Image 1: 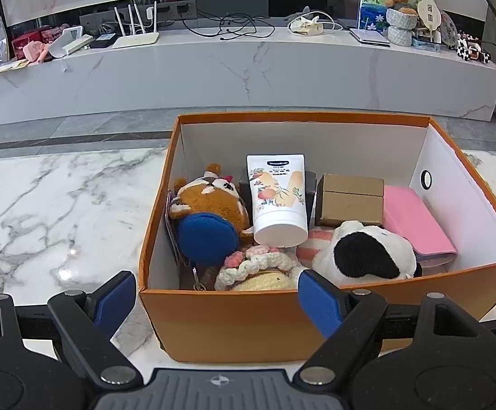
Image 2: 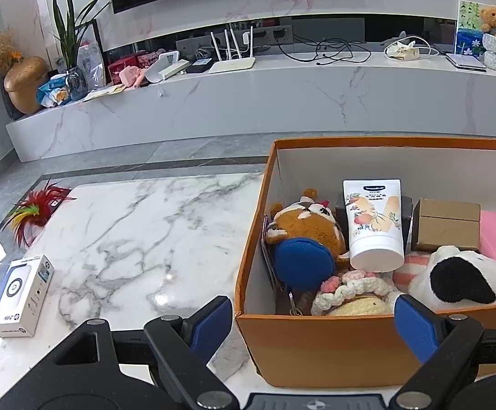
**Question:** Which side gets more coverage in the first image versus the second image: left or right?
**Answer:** Right

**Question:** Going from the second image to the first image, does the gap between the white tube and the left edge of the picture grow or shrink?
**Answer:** Shrink

